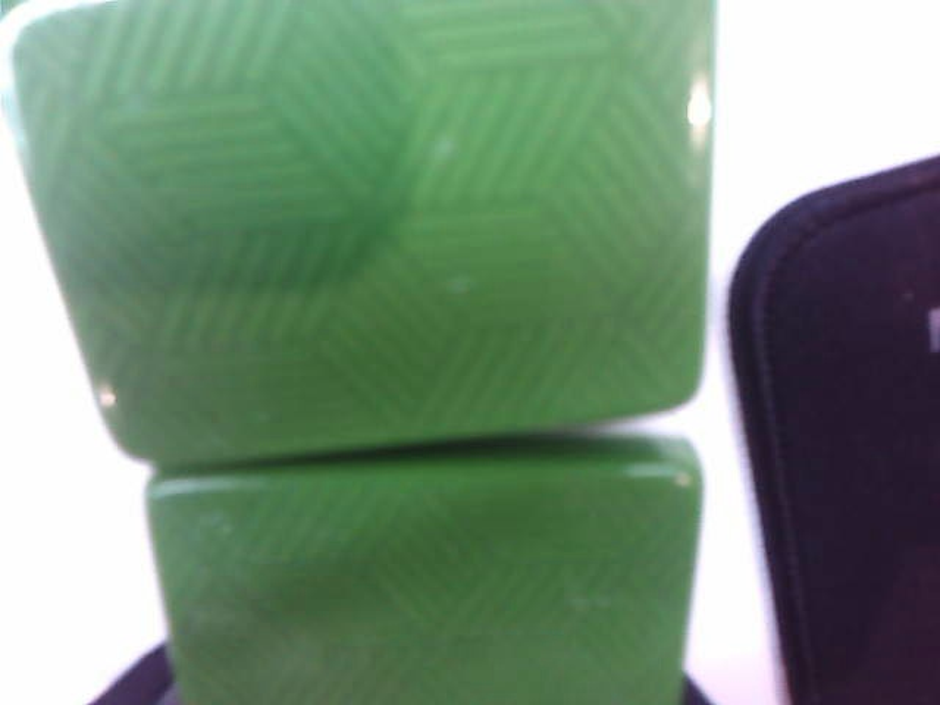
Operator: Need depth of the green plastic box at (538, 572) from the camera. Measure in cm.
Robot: 5.4cm
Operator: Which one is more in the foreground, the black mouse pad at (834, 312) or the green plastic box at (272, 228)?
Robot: the green plastic box
